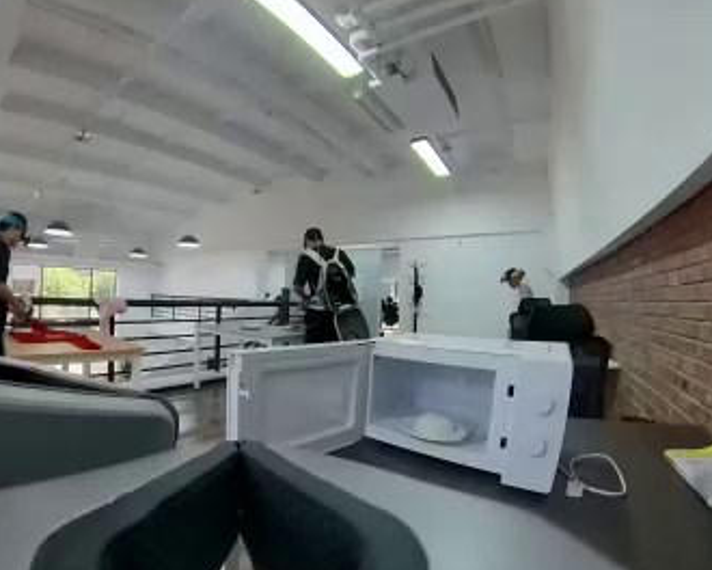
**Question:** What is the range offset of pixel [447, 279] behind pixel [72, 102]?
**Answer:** Subtracting the depth of pixel [72, 102] from that of pixel [447, 279] gives 2.59 m.

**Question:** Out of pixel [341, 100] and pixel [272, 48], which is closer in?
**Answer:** Comparing pixel [341, 100] with pixel [272, 48], the nearer to the camera is pixel [272, 48].

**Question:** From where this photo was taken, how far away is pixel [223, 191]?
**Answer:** The distance from the camera to pixel [223, 191] is 5.44 m.

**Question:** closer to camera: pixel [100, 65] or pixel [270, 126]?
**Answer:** For pixel [100, 65] versus pixel [270, 126], closer to the camera is pixel [100, 65].

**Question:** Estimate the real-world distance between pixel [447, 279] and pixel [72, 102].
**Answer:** The direct distance between pixel [447, 279] and pixel [72, 102] works out to 5.79 m.

